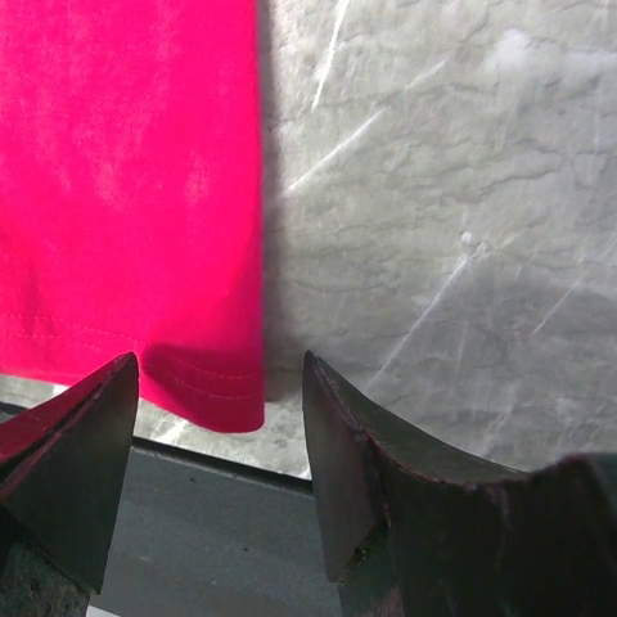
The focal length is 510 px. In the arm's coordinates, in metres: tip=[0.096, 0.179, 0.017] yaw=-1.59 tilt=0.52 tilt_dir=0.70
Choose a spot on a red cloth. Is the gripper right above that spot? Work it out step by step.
Red cloth: pixel (39, 167)
Where the gripper would land: (222, 363)
Offset right in the picture: about -0.055 m
Offset up in the picture: about 0.054 m
Picture right, in the arm's axes = (cos(yaw), sin(yaw)) = (cos(-1.59), sin(-1.59)) = (-0.019, -1.000)
Picture up, in the arm's axes = (-sin(yaw), cos(yaw)) = (1.000, -0.019)
Move = offset right * picture right + offset up * picture up = -0.055 * (-0.019, -1.000) + 0.054 * (1.000, -0.019) = (0.055, 0.054) m
Target = tip + move = (0.096, 0.179) + (0.055, 0.054) = (0.151, 0.233) m
Length of the move = sqrt(0.055^2 + 0.054^2) = 0.077 m
Lined up (within 0.02 m)? 0.077 >= 0.02, so no
